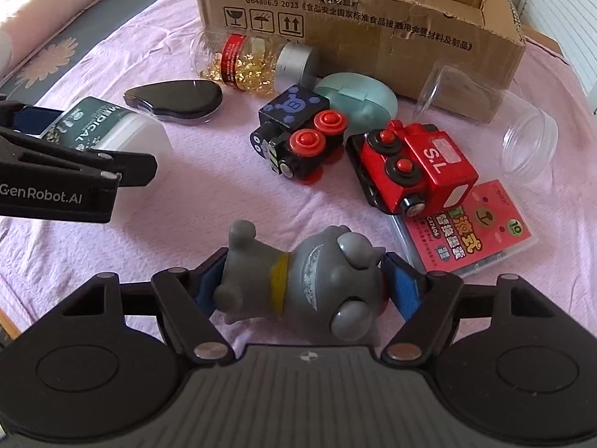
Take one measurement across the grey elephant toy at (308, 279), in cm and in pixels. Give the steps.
Actual span ≈ 6.0 cm
Opposite edges: (225, 261), (385, 296)
Span in the image = √((385 − 225)² + (296 − 261)²) = 164 px
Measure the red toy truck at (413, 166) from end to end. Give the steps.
Actual span ≈ 5.4 cm
Opposite edges: (395, 120), (433, 214)
Span in the image = √((433 − 395)² + (214 − 120)²) = 101 px
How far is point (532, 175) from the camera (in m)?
0.17
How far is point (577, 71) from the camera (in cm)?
56.2
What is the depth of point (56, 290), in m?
0.14
